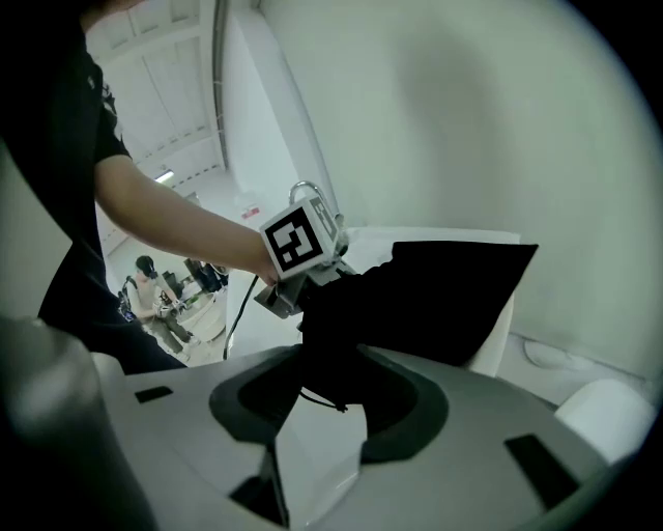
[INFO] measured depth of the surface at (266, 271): 0.7 ft
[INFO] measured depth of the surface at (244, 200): 4.7 ft
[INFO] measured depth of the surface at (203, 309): 5.5 ft
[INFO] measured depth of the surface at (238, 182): 8.4 ft
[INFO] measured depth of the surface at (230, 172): 10.6 ft
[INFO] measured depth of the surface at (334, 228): 0.6 ft
